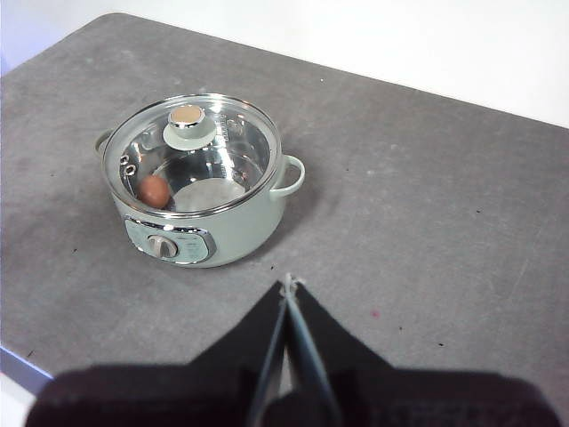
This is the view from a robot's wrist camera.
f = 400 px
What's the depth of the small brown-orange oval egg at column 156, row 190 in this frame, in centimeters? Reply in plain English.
Relative to the camera, the small brown-orange oval egg at column 156, row 190 sits at a depth of 57.2 cm.
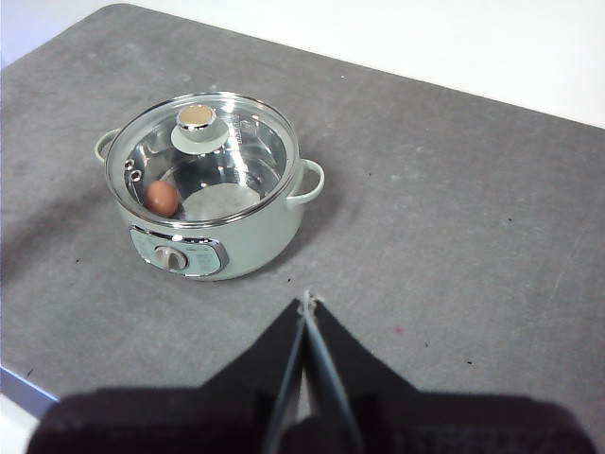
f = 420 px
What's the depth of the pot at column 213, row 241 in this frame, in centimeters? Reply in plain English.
Relative to the camera, the pot at column 213, row 241 sits at a depth of 48.4 cm.
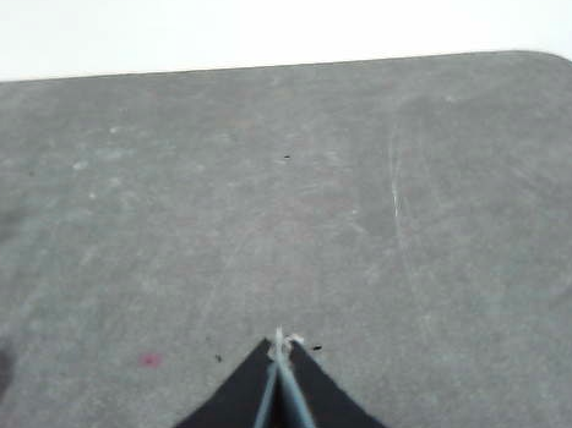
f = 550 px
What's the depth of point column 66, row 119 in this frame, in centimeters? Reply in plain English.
Relative to the camera, point column 66, row 119 sits at a depth of 59.1 cm.
